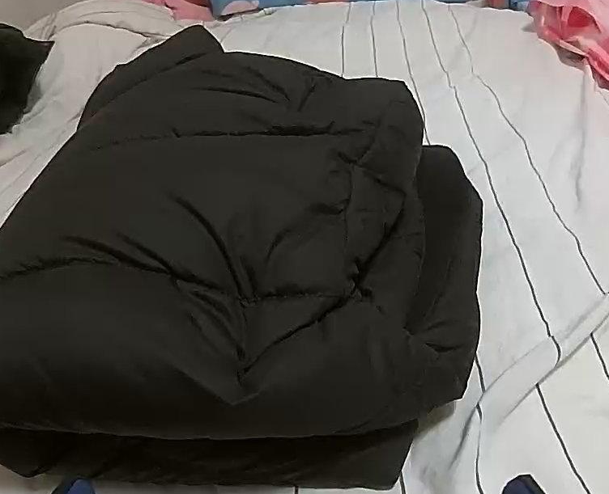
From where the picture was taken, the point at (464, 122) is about 59 cm away.
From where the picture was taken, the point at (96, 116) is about 36 cm away.
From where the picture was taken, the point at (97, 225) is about 23 cm away.
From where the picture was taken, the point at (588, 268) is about 36 cm away.
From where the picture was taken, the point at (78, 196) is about 25 cm away.
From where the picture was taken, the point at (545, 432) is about 25 cm away.
